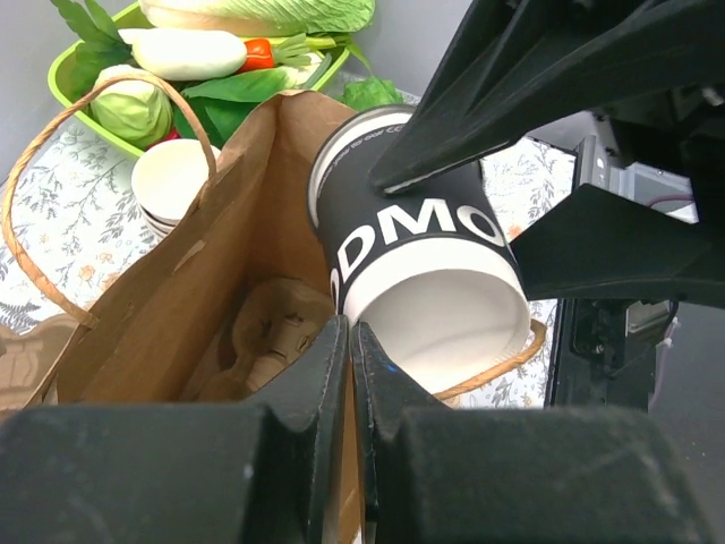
**Which one is closer up, the point at [127, 360] or the point at [272, 19]? Reply in plain English.**
The point at [127, 360] is closer to the camera.

**What depth would a depth sensor at the camera report for the point at [347, 42], in cm? Reply in plain English.**
Maybe 62.9 centimeters.

**how far is it the point at [45, 24] to the point at [347, 42]
I need it in cm. Reply in plain English.**
roughly 38.3 centimeters

**Which is farther away in this picture, the point at [700, 169] or the point at [100, 396]? Reply in plain English.**
I'd go with the point at [100, 396].

